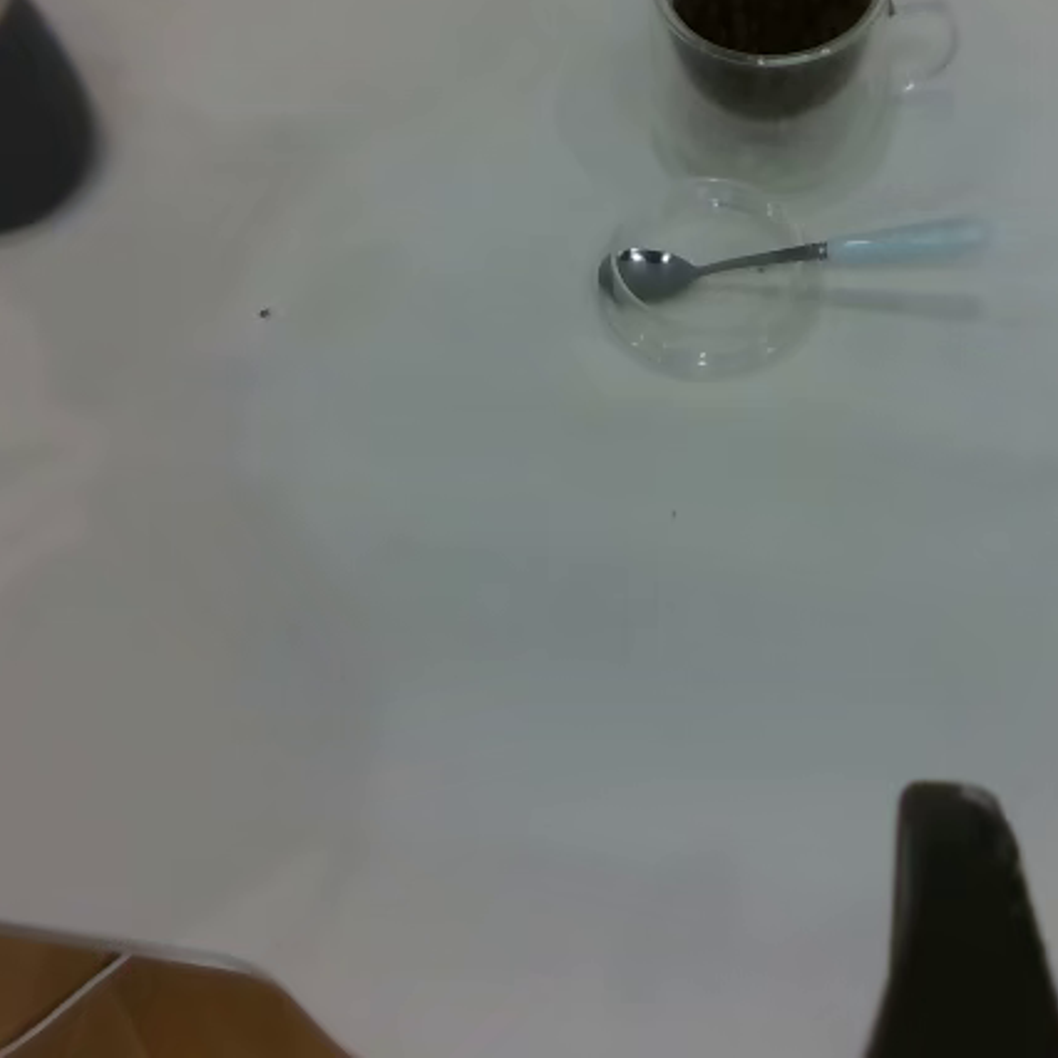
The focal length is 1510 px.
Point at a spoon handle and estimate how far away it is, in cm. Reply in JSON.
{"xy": [944, 239], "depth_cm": 60.1}
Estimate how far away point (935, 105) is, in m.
0.640
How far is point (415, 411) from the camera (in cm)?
56.9
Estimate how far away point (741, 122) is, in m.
0.592
